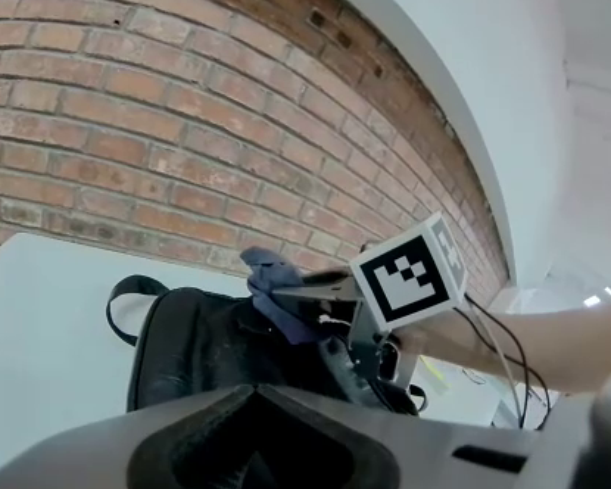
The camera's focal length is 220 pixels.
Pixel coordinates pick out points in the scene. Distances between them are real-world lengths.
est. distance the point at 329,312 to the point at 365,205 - 51.1 centimetres
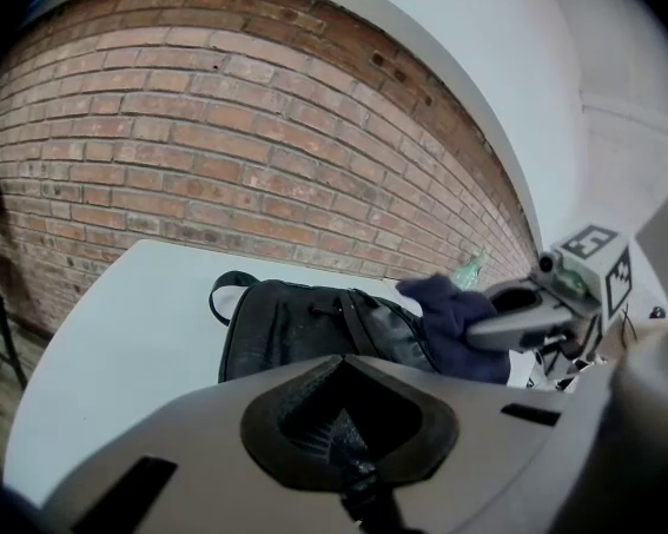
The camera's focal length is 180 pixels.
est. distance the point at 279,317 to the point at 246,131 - 41.2 centimetres
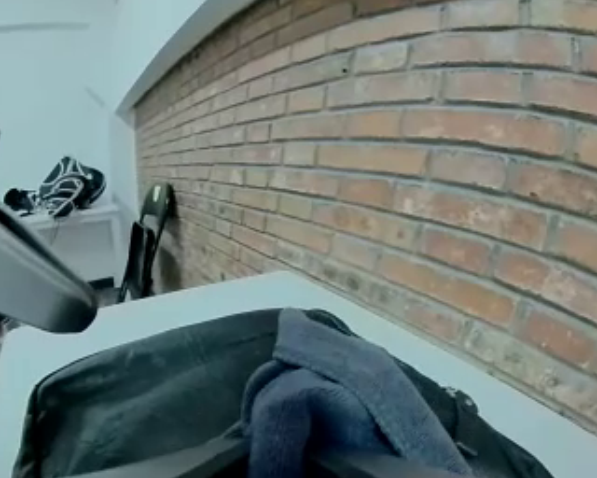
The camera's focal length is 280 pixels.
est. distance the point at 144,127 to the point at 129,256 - 89.4 centimetres
